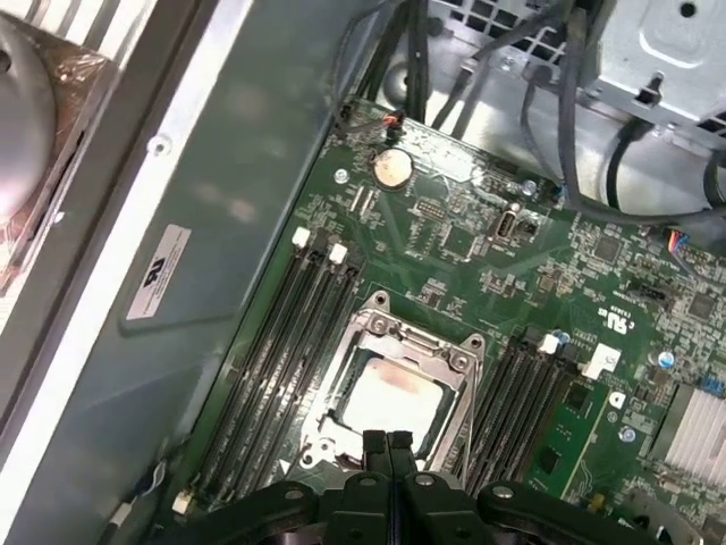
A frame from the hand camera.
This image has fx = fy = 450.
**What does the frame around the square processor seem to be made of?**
It seems to be made of silvery metal.

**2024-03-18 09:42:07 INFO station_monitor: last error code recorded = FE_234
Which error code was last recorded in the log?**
FE_234

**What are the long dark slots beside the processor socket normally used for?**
Holding memory modules

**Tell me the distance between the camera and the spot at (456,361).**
The depth is 232 millimeters.

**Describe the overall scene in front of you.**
You are looking down into an open metal computer case with a green circuit board inside. A processor sits in a socket with memory slots on both sides, and dark cables run along the top. Your black gripper is visible at the bottom edge.

